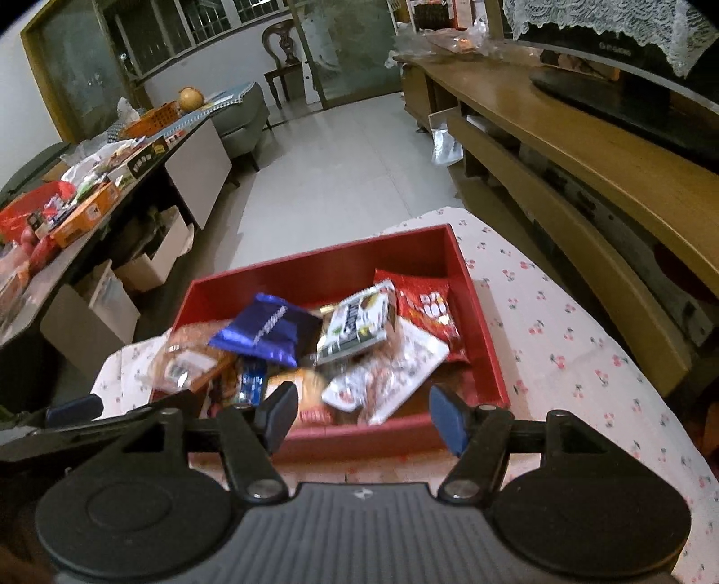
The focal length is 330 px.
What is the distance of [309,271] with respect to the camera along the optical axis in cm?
33.5

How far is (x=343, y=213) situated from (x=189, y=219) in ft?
1.668

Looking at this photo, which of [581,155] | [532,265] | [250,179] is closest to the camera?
[581,155]

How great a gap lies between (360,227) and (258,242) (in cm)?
34.5

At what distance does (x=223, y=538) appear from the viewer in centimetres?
4.1

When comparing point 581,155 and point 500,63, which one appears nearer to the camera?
point 581,155

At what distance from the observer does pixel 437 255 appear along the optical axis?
322 millimetres

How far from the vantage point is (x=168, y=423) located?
74 mm

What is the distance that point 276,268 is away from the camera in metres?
0.332

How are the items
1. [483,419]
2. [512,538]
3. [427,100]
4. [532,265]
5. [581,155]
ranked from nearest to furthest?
[512,538] < [483,419] < [581,155] < [532,265] < [427,100]

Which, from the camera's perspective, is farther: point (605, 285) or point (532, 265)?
point (532, 265)

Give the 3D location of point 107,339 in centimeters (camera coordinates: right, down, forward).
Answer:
(-48.1, 5.0, 49.8)

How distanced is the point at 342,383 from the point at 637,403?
0.259 metres

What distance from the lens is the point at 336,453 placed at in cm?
22.7

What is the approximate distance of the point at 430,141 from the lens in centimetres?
129.4

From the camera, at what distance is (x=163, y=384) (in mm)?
234

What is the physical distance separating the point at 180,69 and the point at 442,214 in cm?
380.6

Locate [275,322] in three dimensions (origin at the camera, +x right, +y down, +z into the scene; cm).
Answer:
(-8.0, 0.9, 30.2)

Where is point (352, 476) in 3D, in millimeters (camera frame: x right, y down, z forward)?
(-8, 128, 240)

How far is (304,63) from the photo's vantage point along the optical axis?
2.239 meters

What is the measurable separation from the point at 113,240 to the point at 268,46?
3.146m

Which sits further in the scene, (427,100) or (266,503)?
(427,100)

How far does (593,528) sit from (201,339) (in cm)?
29.3
